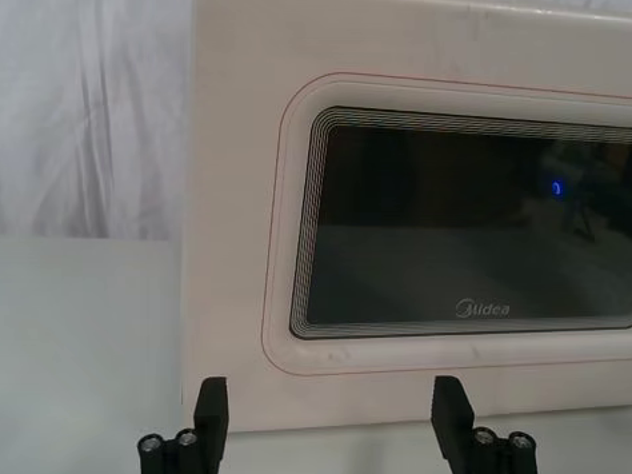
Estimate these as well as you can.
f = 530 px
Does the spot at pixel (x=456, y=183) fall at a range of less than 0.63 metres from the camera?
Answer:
yes
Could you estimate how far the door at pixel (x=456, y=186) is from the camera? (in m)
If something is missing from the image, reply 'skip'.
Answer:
0.270 metres
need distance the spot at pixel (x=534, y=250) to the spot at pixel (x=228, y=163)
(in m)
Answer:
0.180 metres
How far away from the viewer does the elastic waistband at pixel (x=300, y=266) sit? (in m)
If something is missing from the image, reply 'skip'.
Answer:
skip
